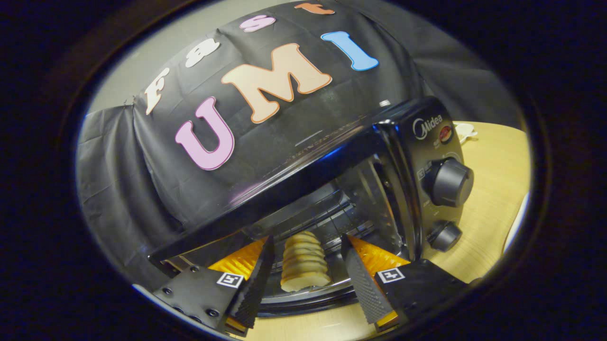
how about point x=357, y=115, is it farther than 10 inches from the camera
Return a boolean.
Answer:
true
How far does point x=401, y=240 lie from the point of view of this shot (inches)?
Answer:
4.9
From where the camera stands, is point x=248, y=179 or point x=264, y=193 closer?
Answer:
point x=264, y=193
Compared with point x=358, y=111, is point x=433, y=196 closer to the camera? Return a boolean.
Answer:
true
